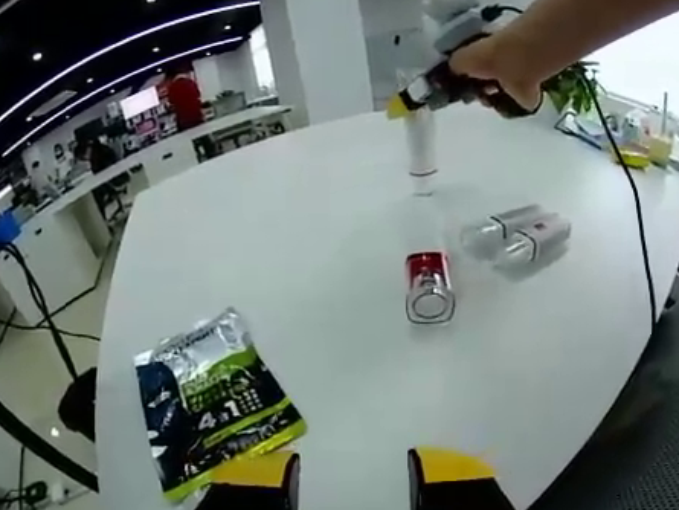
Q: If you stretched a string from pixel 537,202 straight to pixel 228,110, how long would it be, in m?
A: 4.397 m
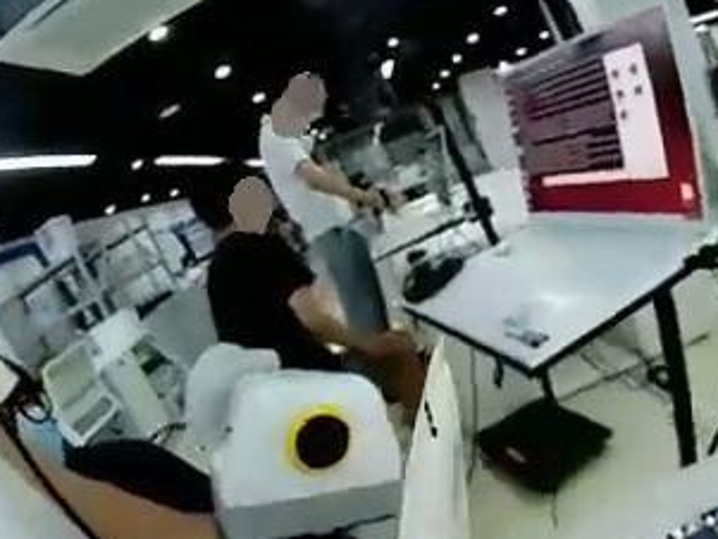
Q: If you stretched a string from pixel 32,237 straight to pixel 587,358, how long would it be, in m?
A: 4.873 m
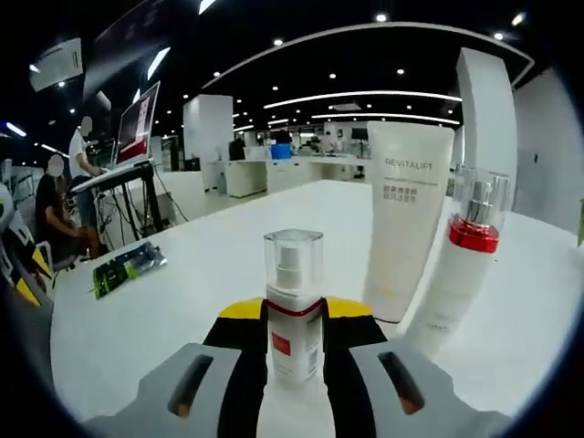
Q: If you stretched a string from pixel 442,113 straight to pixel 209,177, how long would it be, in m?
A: 6.639 m
